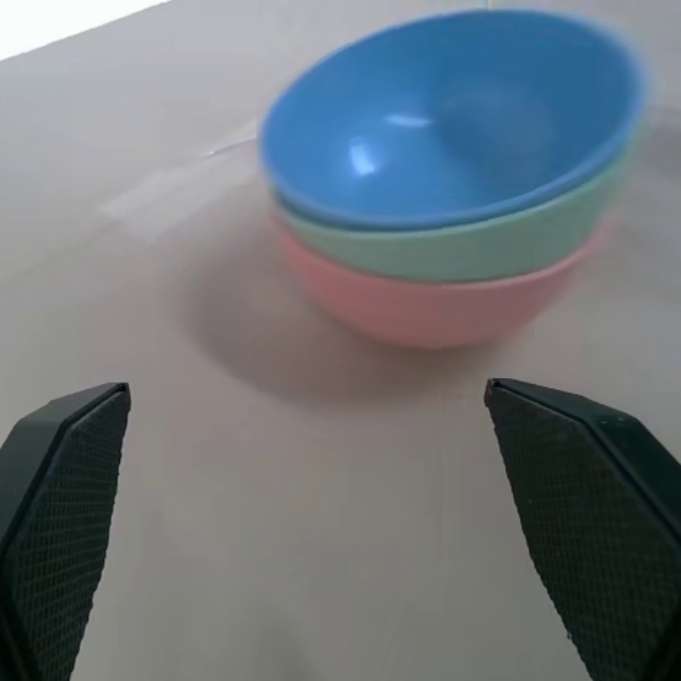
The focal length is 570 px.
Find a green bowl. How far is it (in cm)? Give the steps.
Pixel: (522, 242)
Edge pixels: (310, 247), (605, 210)
Span in pixels = sqrt((605 - 310)^2 + (247 - 210)^2) = 297 px
Actual span: about 10.2 cm
Distance from the camera = focal length * actual span / span in pixels = 570 * 10.2 / 297 = 19.6 cm
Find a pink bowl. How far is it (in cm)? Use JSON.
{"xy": [403, 312], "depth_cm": 20.5}
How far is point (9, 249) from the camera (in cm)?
35.9
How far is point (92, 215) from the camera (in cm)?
37.7
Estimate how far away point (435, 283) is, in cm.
18.9
